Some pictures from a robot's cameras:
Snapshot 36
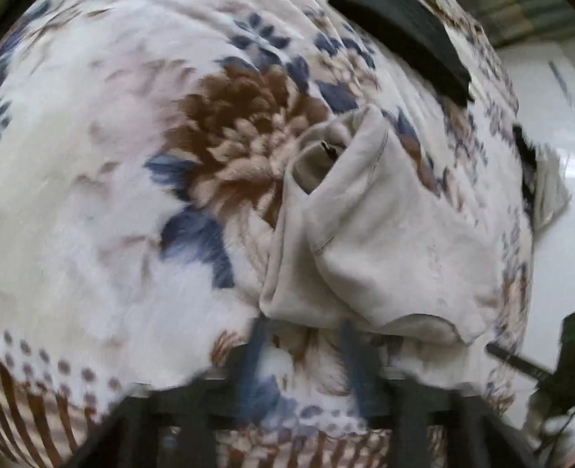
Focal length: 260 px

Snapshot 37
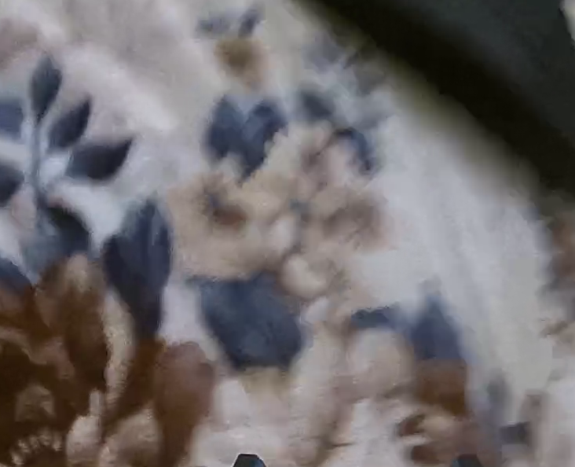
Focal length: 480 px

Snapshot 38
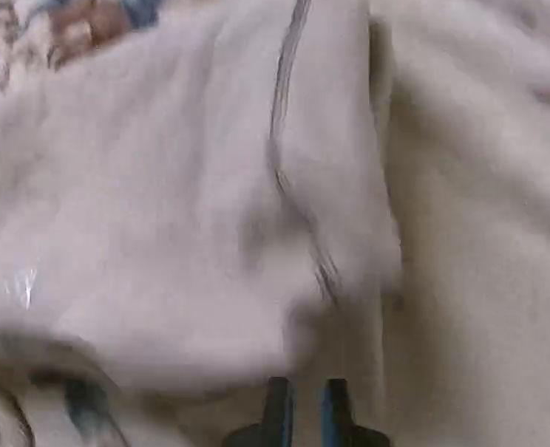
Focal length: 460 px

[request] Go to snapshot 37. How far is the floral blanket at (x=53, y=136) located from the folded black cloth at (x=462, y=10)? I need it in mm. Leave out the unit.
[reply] 249
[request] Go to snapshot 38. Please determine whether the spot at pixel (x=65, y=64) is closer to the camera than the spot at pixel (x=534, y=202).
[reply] No
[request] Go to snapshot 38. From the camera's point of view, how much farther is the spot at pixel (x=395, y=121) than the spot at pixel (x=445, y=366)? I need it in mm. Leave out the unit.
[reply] 25
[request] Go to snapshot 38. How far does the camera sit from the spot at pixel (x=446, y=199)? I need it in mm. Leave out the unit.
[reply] 171
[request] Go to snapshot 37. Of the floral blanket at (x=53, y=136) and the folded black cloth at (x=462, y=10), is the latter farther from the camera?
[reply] Yes
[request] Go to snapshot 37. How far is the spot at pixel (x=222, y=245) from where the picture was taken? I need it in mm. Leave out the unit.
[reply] 193
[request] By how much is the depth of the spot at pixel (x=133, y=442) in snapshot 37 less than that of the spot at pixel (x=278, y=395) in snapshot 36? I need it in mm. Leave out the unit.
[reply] 24
